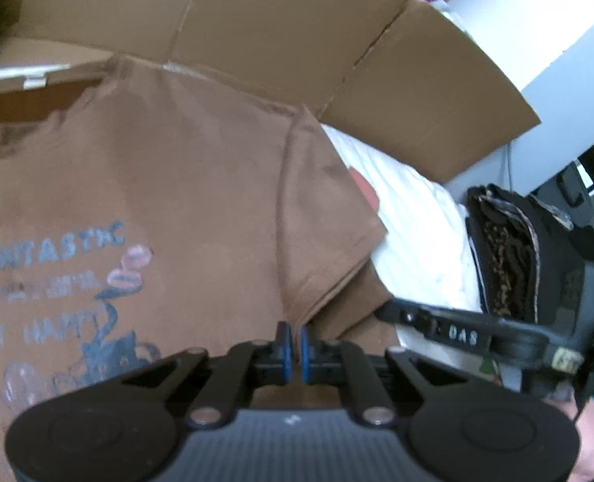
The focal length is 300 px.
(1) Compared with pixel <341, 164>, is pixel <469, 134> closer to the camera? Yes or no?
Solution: no
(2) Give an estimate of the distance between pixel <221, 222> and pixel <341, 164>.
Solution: 0.128 meters
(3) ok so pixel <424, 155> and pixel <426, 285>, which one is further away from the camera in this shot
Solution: pixel <424, 155>
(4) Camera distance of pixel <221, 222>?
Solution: 0.197 meters
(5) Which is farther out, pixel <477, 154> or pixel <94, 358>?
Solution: pixel <477, 154>
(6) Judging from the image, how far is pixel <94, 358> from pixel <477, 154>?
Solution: 0.478 meters
